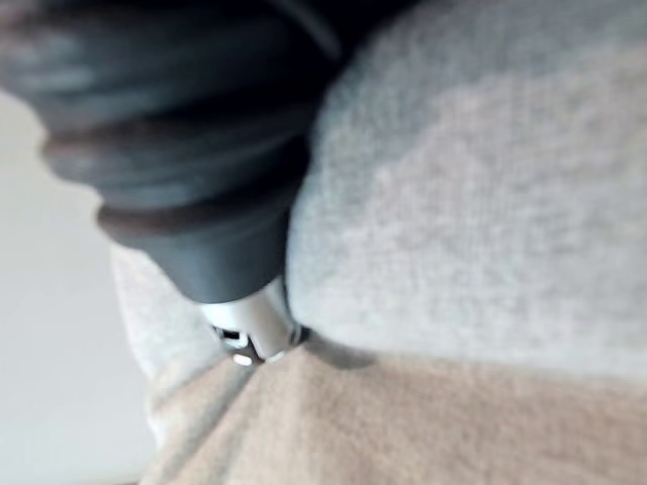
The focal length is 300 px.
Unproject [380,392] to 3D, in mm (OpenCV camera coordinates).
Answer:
(15, 31, 68)

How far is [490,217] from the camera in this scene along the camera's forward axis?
0.07 metres

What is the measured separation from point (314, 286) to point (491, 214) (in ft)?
0.14

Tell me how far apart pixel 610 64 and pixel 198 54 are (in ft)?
0.19

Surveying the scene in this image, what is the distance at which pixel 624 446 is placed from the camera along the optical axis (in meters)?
0.04

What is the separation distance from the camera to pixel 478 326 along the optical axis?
6.8cm

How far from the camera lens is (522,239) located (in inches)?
2.68

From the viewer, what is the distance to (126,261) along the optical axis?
0.354 ft

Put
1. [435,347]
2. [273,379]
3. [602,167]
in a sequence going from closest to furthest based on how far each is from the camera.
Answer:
[602,167] < [435,347] < [273,379]

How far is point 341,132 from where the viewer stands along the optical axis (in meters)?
0.06

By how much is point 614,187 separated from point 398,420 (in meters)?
0.05

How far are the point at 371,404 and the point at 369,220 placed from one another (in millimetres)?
43

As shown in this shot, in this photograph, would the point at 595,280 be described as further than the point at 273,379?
No

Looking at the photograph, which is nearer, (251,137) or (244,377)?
(251,137)

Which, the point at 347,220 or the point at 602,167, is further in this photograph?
the point at 347,220

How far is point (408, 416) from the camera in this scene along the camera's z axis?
6.2 centimetres

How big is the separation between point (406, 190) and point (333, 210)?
0.063 feet

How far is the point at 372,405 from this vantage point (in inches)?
2.66

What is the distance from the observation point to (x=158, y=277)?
106 mm

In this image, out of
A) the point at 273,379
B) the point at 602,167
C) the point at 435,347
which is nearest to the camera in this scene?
the point at 602,167

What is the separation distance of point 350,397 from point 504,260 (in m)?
0.05

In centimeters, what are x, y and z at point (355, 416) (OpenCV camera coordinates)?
(0.9, 3.7, 6.9)

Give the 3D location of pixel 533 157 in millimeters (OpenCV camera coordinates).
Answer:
(31, -14, 43)
